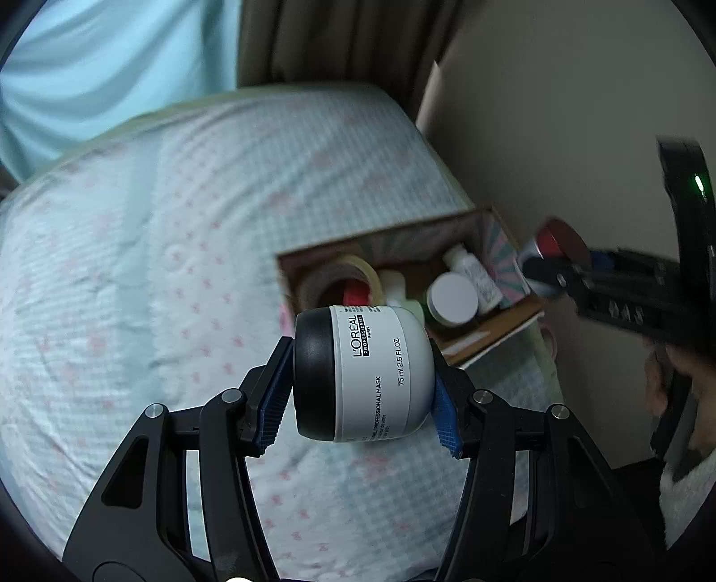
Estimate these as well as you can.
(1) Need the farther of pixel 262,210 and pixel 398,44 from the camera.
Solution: Pixel 398,44.
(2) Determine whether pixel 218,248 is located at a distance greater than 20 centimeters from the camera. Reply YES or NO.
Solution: YES.
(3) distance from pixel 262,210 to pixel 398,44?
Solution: ~64.2 centimeters.
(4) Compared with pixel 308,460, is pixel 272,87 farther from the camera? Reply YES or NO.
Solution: YES.
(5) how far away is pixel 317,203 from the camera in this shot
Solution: ~42.9 centimeters.
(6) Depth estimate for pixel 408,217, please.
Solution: ~44.8 centimeters.
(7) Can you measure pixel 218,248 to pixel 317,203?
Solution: ~17.1 centimeters.
